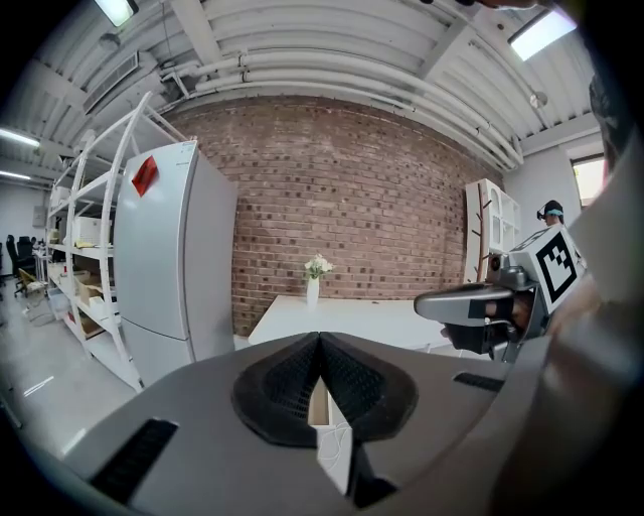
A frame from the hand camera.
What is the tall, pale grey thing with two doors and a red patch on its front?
a refrigerator

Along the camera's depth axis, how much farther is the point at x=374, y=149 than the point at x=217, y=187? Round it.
41 centimeters

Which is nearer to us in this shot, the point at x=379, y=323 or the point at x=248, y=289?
the point at x=379, y=323

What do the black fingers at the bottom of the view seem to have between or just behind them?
something white with a thin cord or line on it

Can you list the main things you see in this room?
fridge, shelves, table, vase of flowers, brick wall, gripper

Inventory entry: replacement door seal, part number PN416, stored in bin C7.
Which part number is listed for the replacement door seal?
PN416

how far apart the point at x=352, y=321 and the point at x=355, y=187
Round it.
97 centimeters

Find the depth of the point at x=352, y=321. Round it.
79 centimeters

